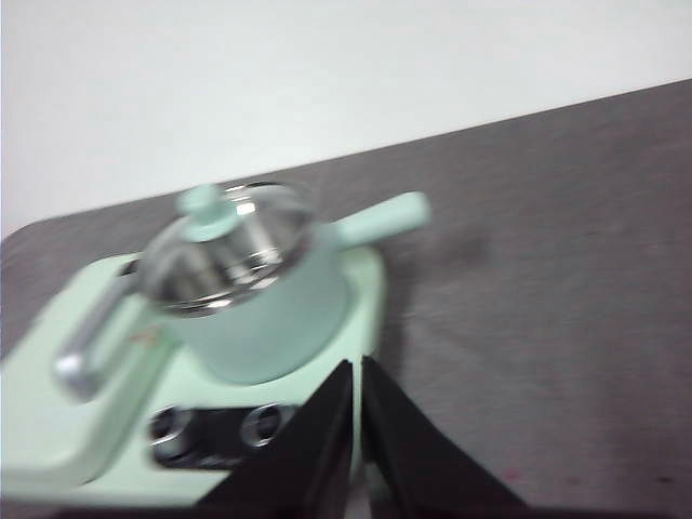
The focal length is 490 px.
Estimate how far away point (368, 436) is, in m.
0.107
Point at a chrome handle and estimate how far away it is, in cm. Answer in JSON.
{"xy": [72, 370], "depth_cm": 36.5}
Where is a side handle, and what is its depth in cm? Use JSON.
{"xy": [402, 213], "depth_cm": 39.1}
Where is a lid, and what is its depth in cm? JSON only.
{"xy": [236, 238], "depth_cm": 37.5}
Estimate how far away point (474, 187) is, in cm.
59.8
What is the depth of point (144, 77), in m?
0.766
